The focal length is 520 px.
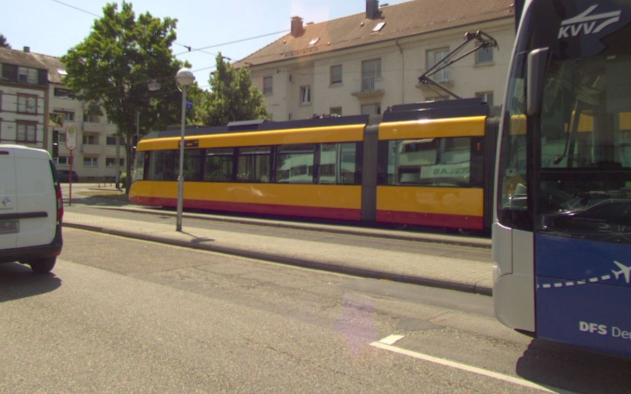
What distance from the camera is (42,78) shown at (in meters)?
59.8

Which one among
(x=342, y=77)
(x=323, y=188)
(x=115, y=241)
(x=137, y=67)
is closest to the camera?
(x=115, y=241)

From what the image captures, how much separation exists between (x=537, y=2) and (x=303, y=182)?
12.3 m

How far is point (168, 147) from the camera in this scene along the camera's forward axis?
20268mm

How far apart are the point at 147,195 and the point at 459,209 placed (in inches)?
518

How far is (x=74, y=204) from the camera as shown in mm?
6596

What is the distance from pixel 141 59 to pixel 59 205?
25.8 meters

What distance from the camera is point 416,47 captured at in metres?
32.2

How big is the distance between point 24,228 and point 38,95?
205ft

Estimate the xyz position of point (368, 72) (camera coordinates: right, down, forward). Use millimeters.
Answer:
(3522, -8036, 34470)

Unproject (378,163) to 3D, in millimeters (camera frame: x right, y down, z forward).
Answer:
(1778, -941, 14821)

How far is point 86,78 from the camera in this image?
27.4 meters

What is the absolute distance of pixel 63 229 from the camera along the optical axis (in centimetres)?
637

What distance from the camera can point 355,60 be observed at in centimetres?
3489

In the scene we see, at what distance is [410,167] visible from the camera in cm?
1665

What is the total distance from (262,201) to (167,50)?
18.7 meters

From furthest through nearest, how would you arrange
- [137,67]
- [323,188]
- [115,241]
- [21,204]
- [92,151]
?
[92,151] > [137,67] > [323,188] > [115,241] > [21,204]

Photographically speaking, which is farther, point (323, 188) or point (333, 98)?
point (333, 98)

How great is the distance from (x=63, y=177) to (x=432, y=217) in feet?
31.2

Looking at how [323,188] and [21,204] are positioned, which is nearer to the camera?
[21,204]

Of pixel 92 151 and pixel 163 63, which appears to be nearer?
pixel 163 63

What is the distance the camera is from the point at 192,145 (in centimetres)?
1946

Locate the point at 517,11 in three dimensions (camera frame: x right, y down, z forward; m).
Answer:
(1.52, -1.37, 3.97)
